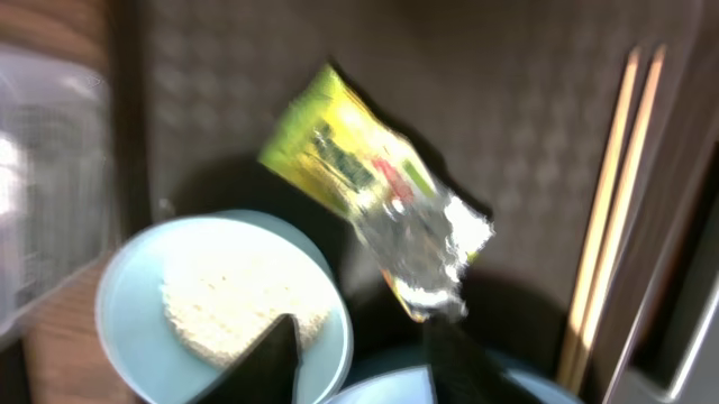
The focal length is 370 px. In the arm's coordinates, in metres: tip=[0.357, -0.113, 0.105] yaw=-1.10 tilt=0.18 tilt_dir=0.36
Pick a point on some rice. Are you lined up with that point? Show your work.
Rice: at (226, 297)
Where the gripper would land: (356, 211)
Error right in the picture ≈ -0.074 m
Error up in the picture ≈ -0.050 m
Picture right, in the arm's axes = (cos(yaw), sin(yaw)) = (cos(-1.10), sin(-1.10)) = (0.454, -0.891)
Picture up, in the arm's axes = (-sin(yaw), cos(yaw)) = (0.891, 0.454)
Move = error right × picture right + error up × picture up = -0.074 × (0.454, -0.891) + (-0.050) × (0.891, 0.454) = (-0.078, 0.043) m
New position = tip + move = (0.357, -0.113) + (-0.078, 0.043) = (0.279, -0.070) m
Distance to move = √((-0.078)² + 0.043²) = 0.089 m
Lined up (within 0.02 m)? 0.089 ≥ 0.02, so no
